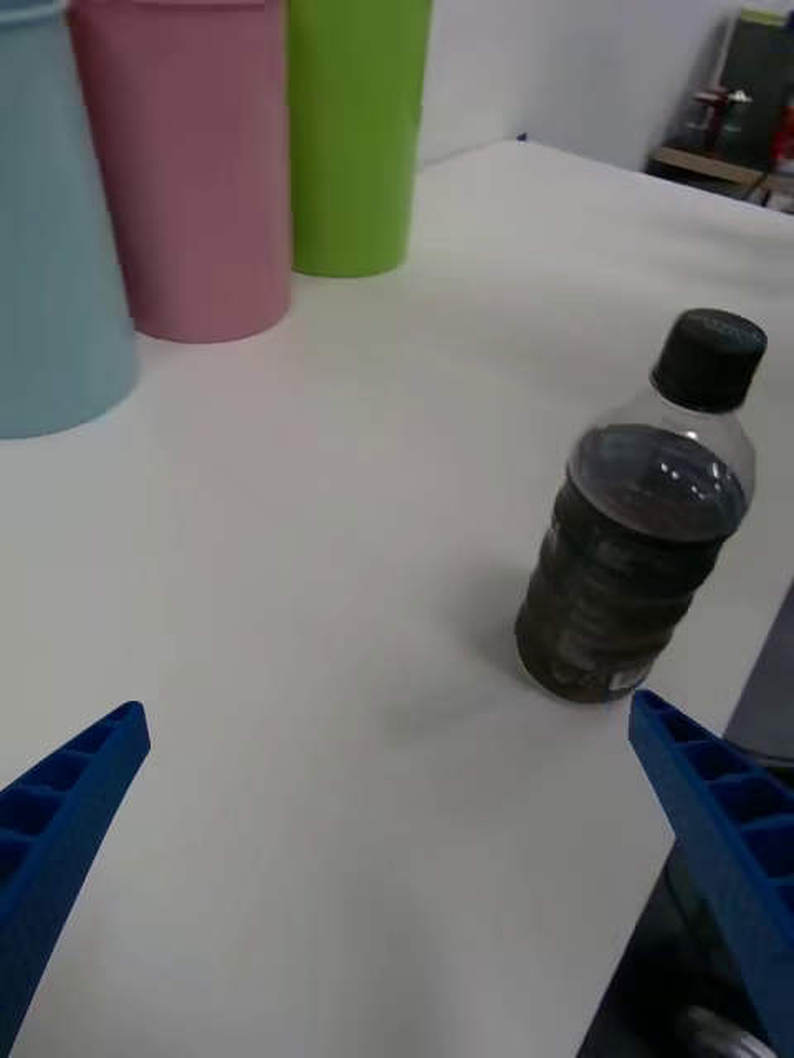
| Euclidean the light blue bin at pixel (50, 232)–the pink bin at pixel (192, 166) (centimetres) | 11.7 |
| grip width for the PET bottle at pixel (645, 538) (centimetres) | 6.5 |
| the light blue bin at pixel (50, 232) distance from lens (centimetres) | 36.2 |
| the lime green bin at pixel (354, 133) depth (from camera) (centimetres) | 53.5 |
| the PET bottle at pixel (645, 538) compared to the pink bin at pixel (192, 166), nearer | PET bottle |
